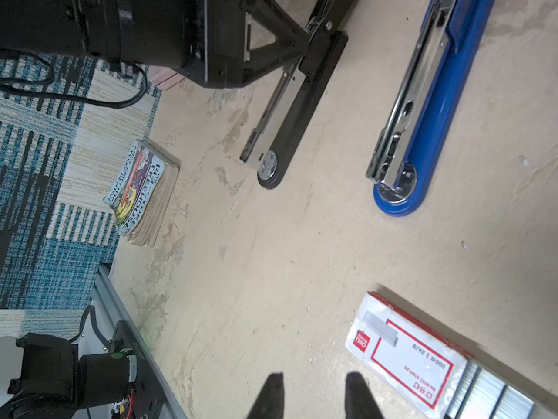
Question: A robot ignoring depth compares the image sizes of the grey staple strips @ x=489, y=411 and the black metal stapler @ x=293, y=117. Would it underestimate or overestimate the true size of the grey staple strips @ x=489, y=411 relative to the black metal stapler @ x=293, y=117?
Answer: overestimate

Question: A sideways reach starts at the blue metal stapler @ x=432, y=103 and ends at the black metal stapler @ x=293, y=117. Which image direction is that, left or right?
Answer: left

Question: Counting everything to the gripper's left as seen by the camera, is the grey staple strips @ x=489, y=411 one of the things counted?
Answer: no

Question: Suppose the gripper picks items starting from the bottom of the frame and working up. Which of the blue metal stapler @ x=432, y=103 or the grey staple strips @ x=489, y=411 does it pick first?
Answer: the grey staple strips

Question: Measuring each object's horizontal distance from the right edge of the image, which is closer, the blue metal stapler @ x=432, y=103 or the black metal stapler @ x=293, y=117?
Answer: the blue metal stapler

Question: Towing the black metal stapler @ x=293, y=117 and the grey staple strips @ x=489, y=411 away from the lens together, is the grey staple strips @ x=489, y=411 the trailing one?
Answer: yes

